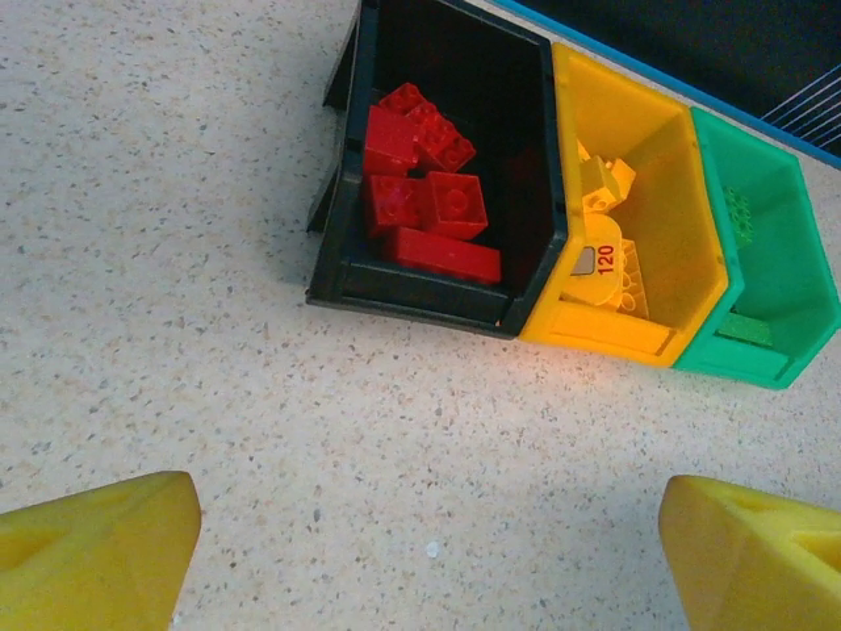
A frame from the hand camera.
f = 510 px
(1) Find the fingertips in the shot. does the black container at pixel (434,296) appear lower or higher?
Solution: The black container at pixel (434,296) is higher in the shot.
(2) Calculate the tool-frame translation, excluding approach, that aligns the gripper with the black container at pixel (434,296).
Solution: It's 0.3 centimetres right and 4.0 centimetres down in the gripper's frame.
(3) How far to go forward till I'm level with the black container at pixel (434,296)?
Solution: 17.4 centimetres ahead.
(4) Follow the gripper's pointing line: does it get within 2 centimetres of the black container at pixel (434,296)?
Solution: no
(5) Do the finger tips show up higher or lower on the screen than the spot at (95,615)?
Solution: The finger tips are higher in the 2D image.
